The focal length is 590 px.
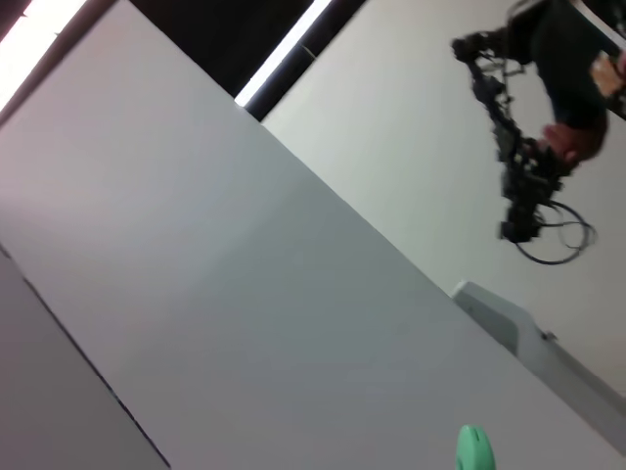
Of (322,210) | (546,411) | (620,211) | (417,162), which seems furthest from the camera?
(417,162)

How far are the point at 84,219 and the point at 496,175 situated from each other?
223.3 cm

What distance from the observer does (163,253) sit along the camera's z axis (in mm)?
839

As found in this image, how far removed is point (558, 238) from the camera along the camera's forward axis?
256.7cm

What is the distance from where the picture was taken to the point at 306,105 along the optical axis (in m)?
3.225

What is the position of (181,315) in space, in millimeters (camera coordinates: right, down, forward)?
(-170, 106, 813)

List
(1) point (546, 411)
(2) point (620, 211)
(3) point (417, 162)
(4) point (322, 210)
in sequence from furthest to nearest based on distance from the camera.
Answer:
(3) point (417, 162), (2) point (620, 211), (4) point (322, 210), (1) point (546, 411)

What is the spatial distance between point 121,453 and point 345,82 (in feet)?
8.850

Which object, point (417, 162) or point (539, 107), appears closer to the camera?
point (539, 107)

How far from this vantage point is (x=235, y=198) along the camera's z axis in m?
0.823

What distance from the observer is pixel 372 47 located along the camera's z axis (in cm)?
314.1

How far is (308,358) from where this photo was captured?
29.56 inches

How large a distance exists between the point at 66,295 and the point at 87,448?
0.260m

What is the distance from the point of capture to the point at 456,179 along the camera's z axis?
2.821 m

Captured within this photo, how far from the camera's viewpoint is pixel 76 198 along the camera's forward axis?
2.950 feet

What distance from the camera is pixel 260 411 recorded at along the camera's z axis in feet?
2.482

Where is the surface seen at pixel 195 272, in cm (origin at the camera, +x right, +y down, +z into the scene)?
(-15.3, 4.7, 81.9)

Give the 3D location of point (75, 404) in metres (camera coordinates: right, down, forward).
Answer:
(-0.284, 0.206, 0.742)

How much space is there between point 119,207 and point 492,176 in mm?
2209

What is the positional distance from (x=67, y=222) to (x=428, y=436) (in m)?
0.594

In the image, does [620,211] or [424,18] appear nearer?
[620,211]

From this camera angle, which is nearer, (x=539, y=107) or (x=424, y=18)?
(x=539, y=107)

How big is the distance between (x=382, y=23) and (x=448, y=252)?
1.275 meters
